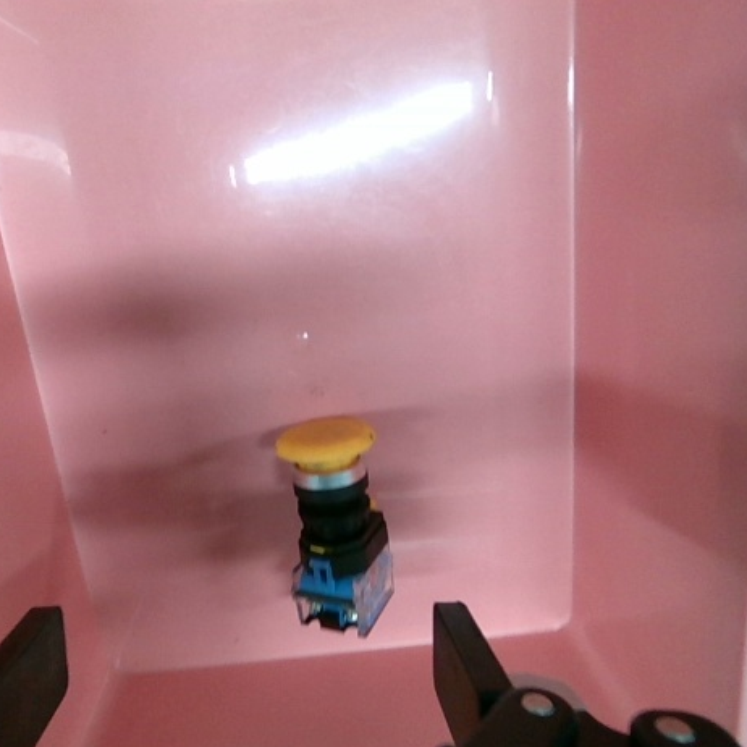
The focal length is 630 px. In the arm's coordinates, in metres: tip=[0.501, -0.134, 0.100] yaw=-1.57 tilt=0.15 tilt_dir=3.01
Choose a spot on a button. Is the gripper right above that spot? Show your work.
Button: pixel (333, 516)
Spot straight below the gripper: (268, 460)
Offset right in the image ≈ 0.026 m
Offset up in the image ≈ -0.010 m
Image right, in the arm's axes = (cos(yaw), sin(yaw)) = (cos(-1.57), sin(-1.57)) = (0.001, -1.000)
Image up, in the arm's axes = (-sin(yaw), cos(yaw)) = (1.000, 0.001)
Move = offset right × image right + offset up × image up = 0.026 × (0.001, -1.000) + (-0.010) × (1.000, 0.001) = (-0.010, -0.026) m
New position = tip + move = (0.501, -0.134) + (-0.010, -0.026) = (0.491, -0.160) m
Length of the move = √((-0.010)² + (-0.026)²) = 0.028 m
Lined up (within 0.02 m)? 0.028 ≥ 0.02, so no
